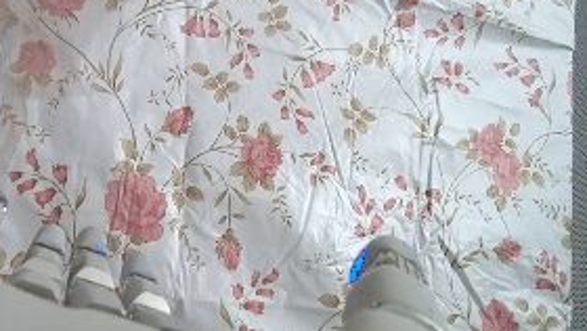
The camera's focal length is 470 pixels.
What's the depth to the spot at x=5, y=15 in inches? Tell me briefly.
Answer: Approximately 19.3 inches.
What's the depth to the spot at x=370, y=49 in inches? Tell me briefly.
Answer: Approximately 30.0 inches.
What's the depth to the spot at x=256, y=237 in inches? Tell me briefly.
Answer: Approximately 24.2 inches.
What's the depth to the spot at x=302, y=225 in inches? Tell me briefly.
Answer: Approximately 25.3 inches.
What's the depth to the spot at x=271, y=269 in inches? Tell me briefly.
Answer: Approximately 24.3 inches.
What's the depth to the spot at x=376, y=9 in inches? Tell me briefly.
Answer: Approximately 30.4 inches.
